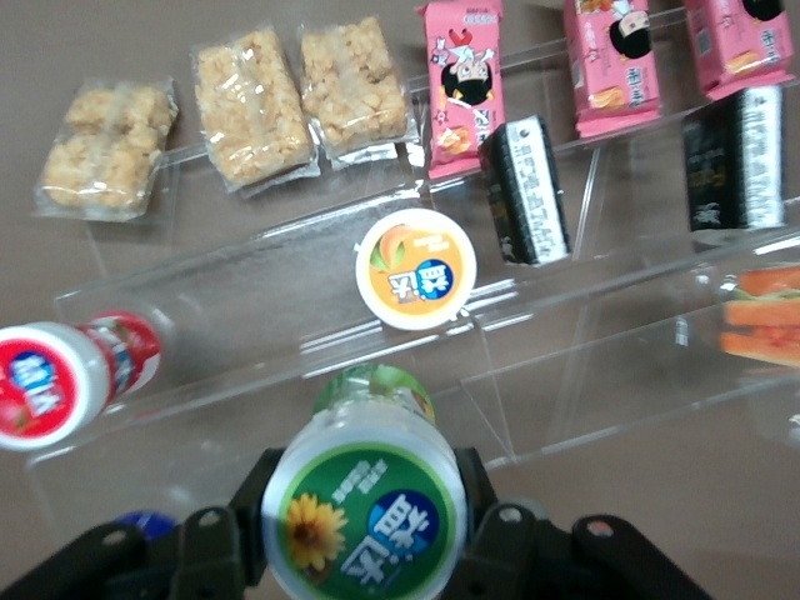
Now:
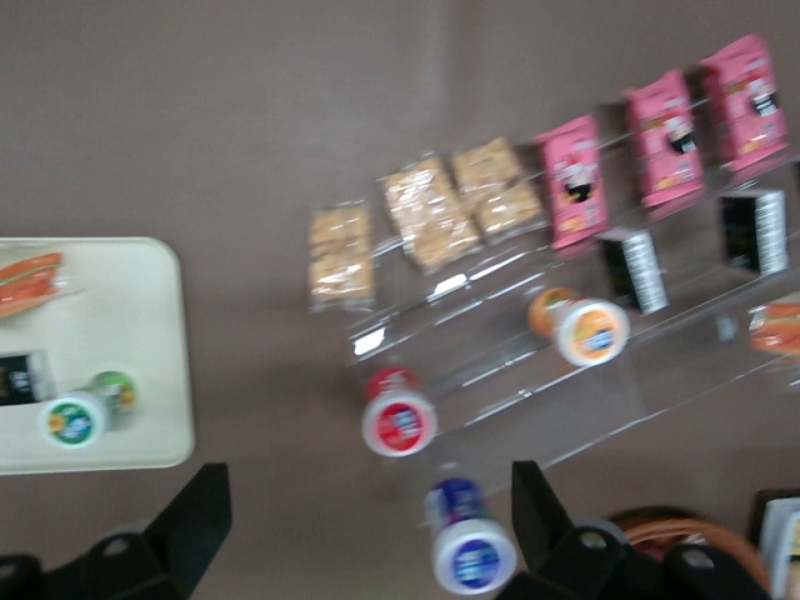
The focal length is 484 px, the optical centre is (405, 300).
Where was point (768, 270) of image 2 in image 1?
[750, 223]
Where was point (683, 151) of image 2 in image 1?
[635, 57]
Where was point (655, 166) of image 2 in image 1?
[591, 70]
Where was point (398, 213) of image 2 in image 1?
[206, 98]
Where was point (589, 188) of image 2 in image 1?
[482, 87]
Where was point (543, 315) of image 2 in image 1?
hidden
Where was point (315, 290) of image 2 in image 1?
[48, 184]
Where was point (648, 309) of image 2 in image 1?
[538, 257]
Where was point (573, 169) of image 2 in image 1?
[459, 53]
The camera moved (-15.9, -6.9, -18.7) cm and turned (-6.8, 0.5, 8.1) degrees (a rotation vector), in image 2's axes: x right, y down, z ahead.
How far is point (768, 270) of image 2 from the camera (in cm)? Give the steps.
Match in image 1: (750, 223)
Lens distortion: small
With the camera's turn undone = (750, 223) rotated by (6.8, -0.5, -8.1) degrees = (736, 114)
Disparity in y = 114 - 270 = -156 px
Pixels from centre = 114 - 300 = -186 px
Depth = (focal length * move down - pixels from centre * move ahead) / disparity = (484 * (-6.9) - (-186) * (-18.7)) / (-156) = (-3339.6 - 3478.2) / (-156) = -6817.8 / (-156) = 43.7 cm
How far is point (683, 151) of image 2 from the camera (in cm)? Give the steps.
Match in image 1: (635, 57)
Lens distortion: small
With the camera's turn undone = (635, 57) rotated by (6.8, -0.5, -8.1) degrees = (604, -52)
Disparity in y = -52 - 151 = -203 px
Pixels from centre = -52 - 300 = -352 px
Depth = (focal length * move down - pixels from centre * move ahead) / disparity = (484 * (-6.9) - (-352) * (-18.7)) / (-203) = (-3339.6 - 6582.4) / (-203) = -9922 / (-203) = 48.9 cm
